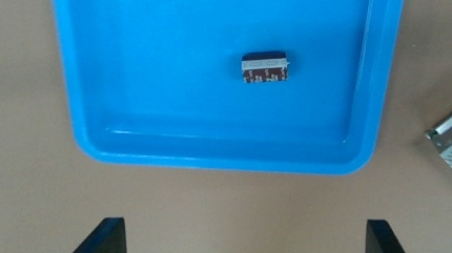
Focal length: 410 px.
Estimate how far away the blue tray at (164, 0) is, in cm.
41.4
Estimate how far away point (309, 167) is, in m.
0.46
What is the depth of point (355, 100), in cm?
45.7
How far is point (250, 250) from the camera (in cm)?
55.2
